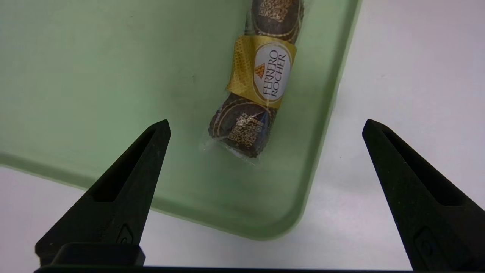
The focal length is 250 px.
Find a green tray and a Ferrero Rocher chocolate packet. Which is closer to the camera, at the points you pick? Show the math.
Green tray: pixel (115, 65), depth ~ 20.6 cm
Ferrero Rocher chocolate packet: pixel (265, 50), depth ~ 15.4 cm
Compare the depths: 15.4 < 20.6
Closer to the camera: Ferrero Rocher chocolate packet
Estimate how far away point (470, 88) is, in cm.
17.6
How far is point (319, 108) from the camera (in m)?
0.189
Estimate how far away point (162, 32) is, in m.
0.197
